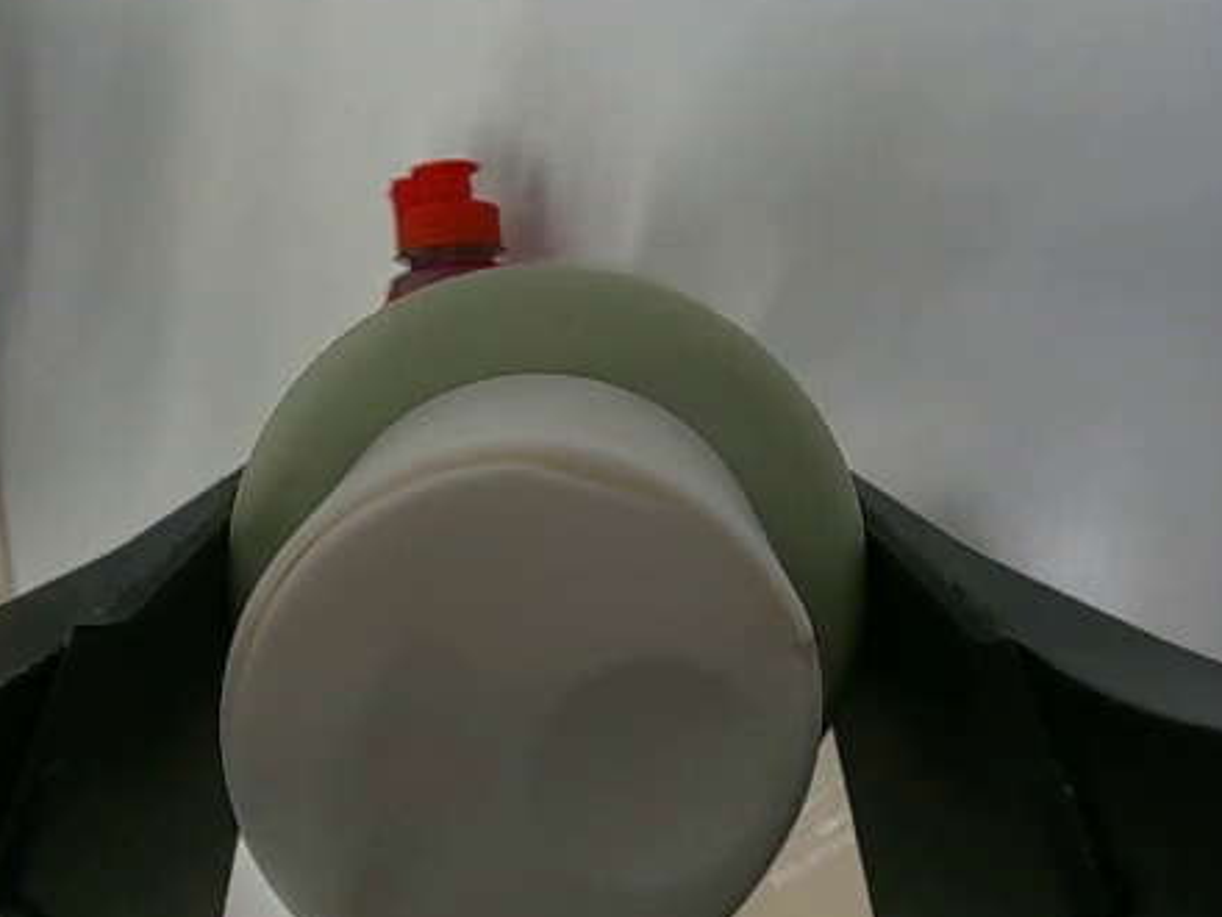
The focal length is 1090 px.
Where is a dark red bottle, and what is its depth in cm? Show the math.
Location: (448, 232)
Edge pixels: (398, 229), (498, 229)
Apparent span = 498 - 398 = 100 px
Actual span ≈ 2.8 cm
Depth = focal length * actual span / apparent span = 1090 * 2.8 / 100 = 30.5 cm
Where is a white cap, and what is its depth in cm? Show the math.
Location: (523, 684)
Edge pixels: (294, 537), (764, 869)
Apparent span = sqrt((764 - 294)^2 + (869 - 537)^2) = 575 px
Actual span ≈ 4.3 cm
Depth = focal length * actual span / apparent span = 1090 * 4.3 / 575 = 8.2 cm
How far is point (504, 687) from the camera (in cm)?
7.8
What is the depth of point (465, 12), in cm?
33.5
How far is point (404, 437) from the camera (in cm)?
9.5
